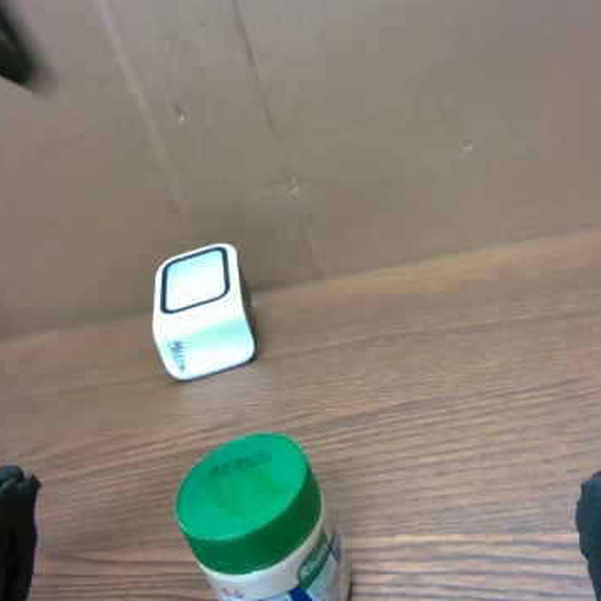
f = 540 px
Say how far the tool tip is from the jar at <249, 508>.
0.159 meters
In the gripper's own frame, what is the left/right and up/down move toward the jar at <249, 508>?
0.032 meters to the left and 0.113 meters down
